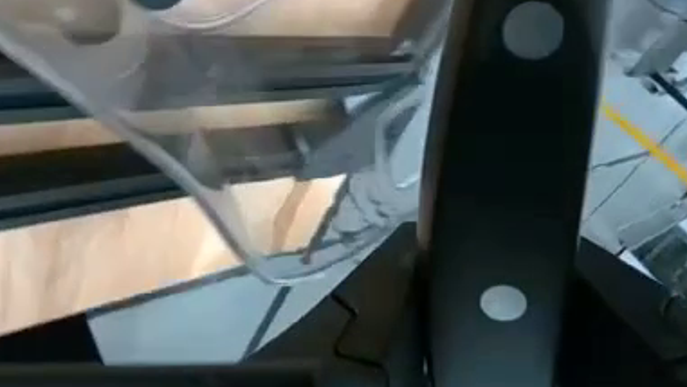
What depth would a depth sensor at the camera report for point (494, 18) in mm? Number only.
65
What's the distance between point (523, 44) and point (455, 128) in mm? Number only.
13
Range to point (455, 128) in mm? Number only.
70
